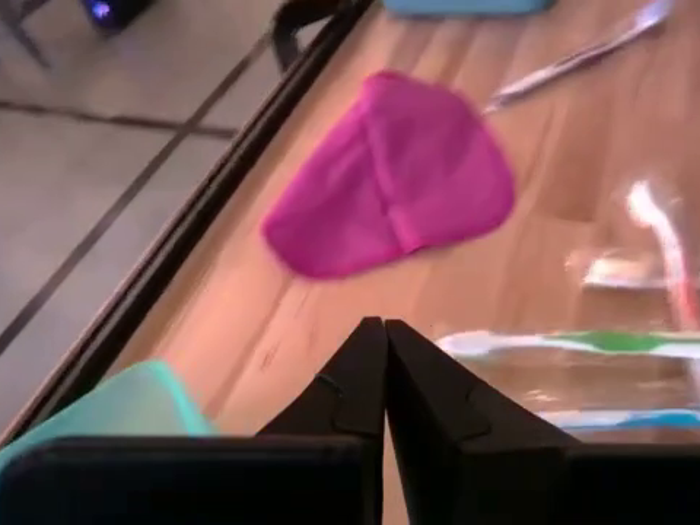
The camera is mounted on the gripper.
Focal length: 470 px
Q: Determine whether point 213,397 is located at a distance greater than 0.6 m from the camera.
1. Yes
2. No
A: 2. No
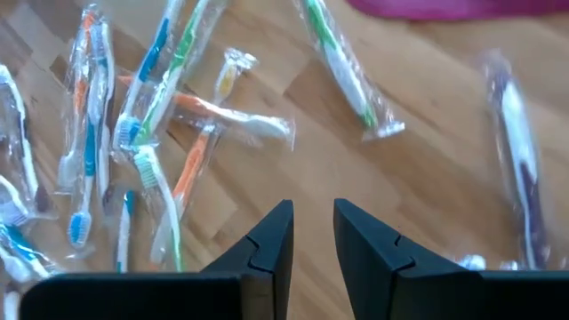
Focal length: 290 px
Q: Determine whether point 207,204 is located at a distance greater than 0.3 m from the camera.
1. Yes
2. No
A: 2. No
